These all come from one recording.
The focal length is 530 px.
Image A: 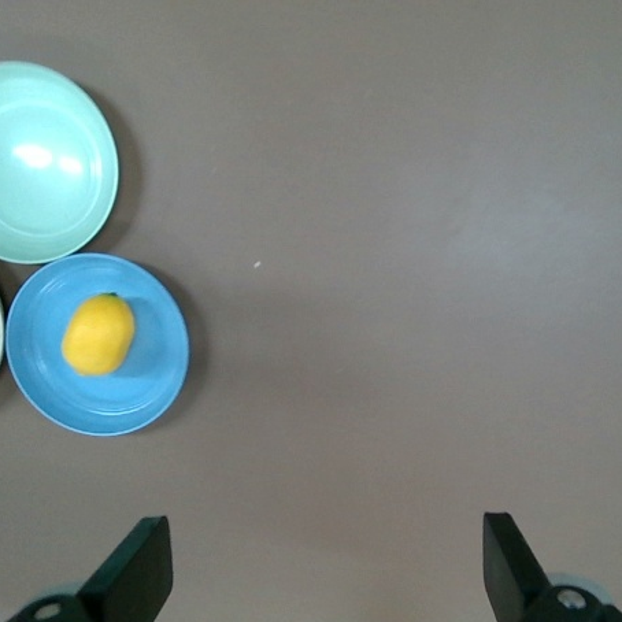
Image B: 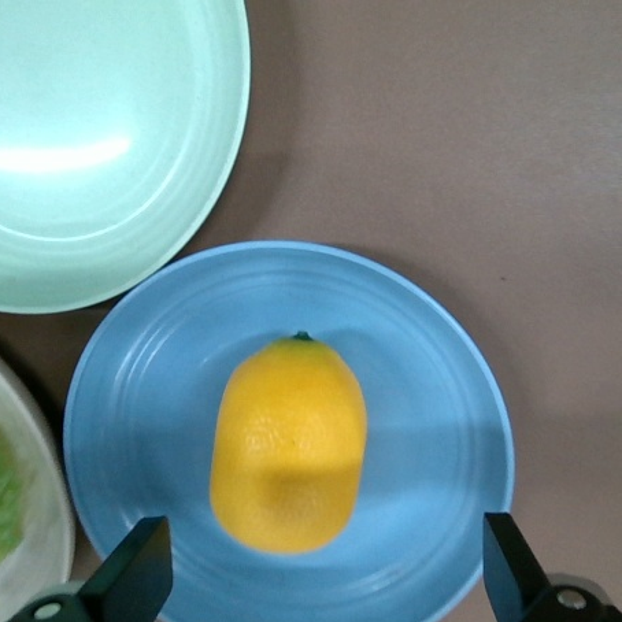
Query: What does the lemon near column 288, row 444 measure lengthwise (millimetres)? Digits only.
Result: 82
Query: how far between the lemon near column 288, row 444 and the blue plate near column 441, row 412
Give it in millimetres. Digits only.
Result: 78
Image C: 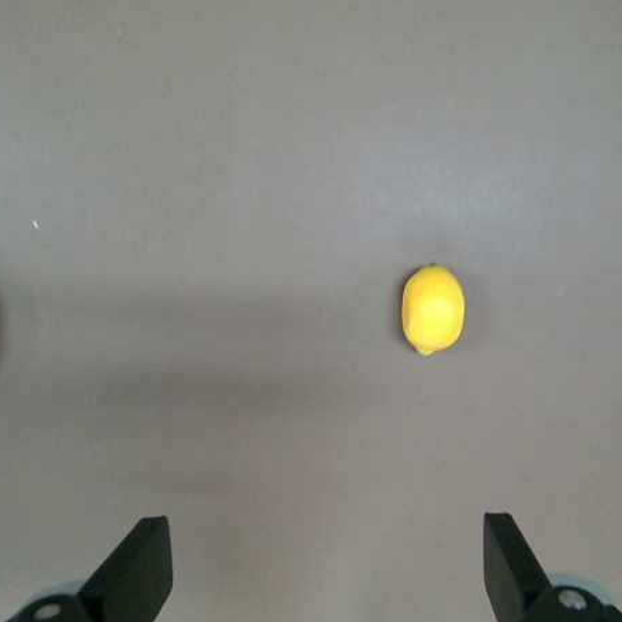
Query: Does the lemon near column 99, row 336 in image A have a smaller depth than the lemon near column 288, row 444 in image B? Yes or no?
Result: no
